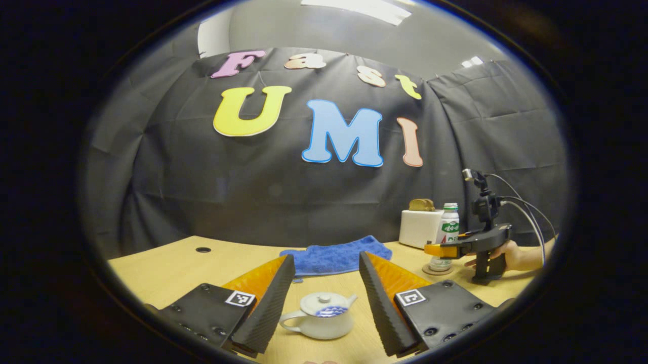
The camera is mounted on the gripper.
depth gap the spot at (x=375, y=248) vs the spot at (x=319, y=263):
101 millimeters
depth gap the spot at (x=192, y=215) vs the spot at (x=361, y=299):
268 millimeters
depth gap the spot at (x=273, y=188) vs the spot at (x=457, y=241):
354 millimeters
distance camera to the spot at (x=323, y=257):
434 millimeters
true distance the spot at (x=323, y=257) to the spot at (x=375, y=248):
186 millimeters
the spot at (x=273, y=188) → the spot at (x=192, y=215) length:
409 millimeters
